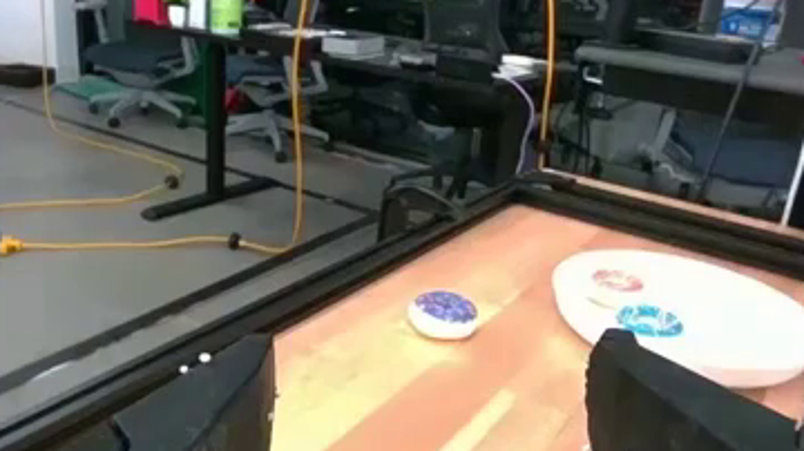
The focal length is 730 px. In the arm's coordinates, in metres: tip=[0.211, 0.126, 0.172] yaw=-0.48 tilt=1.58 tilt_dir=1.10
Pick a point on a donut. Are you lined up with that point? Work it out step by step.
Donut: at (441, 311)
Where the gripper would land if it went straight down: below the picture
Error right in the picture ~ 0.055 m
Error up in the picture ~ 0.379 m
Picture right, in the arm's axes = (cos(yaw), sin(yaw)) = (cos(-0.48), sin(-0.48)) = (0.887, -0.462)
Picture up, in the arm's axes = (-sin(yaw), cos(yaw)) = (0.462, 0.887)
Move = error right * picture right + error up * picture up = 0.055 * (0.887, -0.462) + 0.379 * (0.462, 0.887) = (0.224, 0.311) m
Target = tip + move = (0.211, 0.126) + (0.224, 0.311) = (0.435, 0.437) m
Length of the move = sqrt(0.224**2 + 0.311**2) = 0.383 m
Lined up (within 0.02 m)? 0.383 >= 0.02, so no
